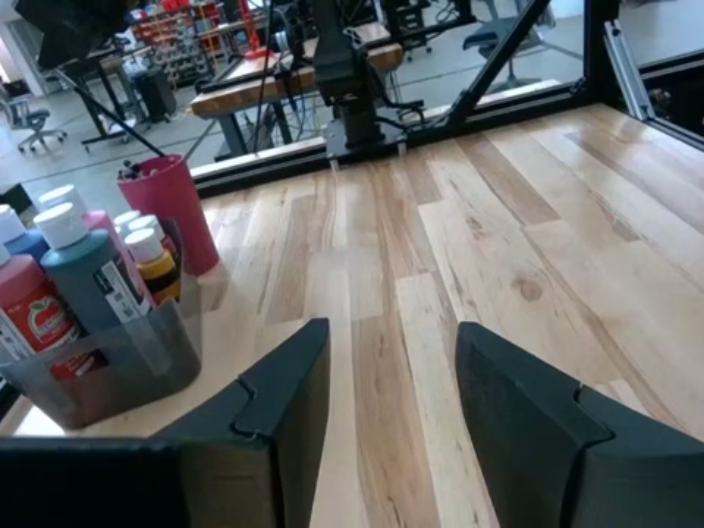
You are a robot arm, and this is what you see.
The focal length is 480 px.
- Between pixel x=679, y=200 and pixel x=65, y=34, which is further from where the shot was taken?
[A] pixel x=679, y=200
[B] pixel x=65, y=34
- A
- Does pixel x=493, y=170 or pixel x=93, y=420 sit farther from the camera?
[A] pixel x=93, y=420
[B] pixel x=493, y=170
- B
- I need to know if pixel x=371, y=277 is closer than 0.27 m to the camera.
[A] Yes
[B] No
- B
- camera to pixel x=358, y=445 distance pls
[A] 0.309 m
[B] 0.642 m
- A
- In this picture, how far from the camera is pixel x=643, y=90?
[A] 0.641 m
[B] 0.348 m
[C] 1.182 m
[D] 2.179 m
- A
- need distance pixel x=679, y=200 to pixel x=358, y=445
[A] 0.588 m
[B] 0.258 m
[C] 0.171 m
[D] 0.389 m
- D
